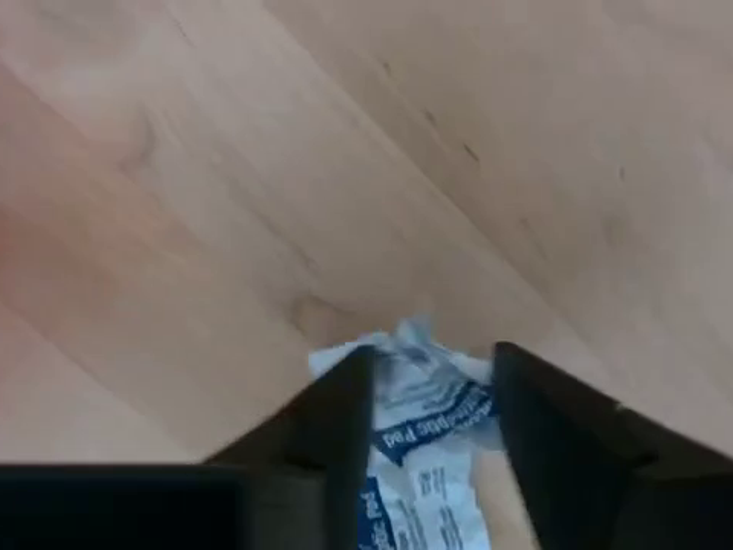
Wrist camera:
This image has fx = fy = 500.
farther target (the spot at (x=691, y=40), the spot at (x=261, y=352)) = the spot at (x=261, y=352)
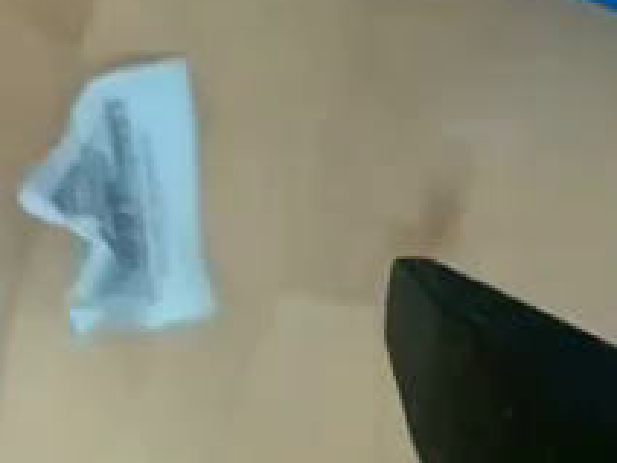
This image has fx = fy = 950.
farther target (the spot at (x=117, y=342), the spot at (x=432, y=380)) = the spot at (x=117, y=342)
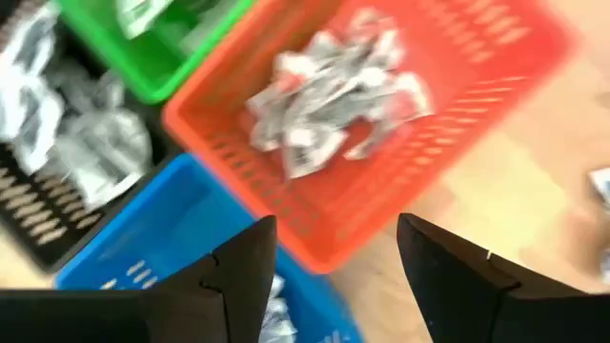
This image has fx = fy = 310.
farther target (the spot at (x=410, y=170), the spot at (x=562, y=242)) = the spot at (x=562, y=242)
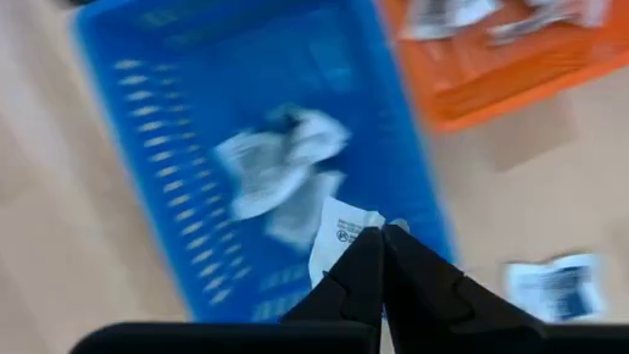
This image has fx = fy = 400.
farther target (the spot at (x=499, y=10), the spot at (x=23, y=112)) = the spot at (x=23, y=112)
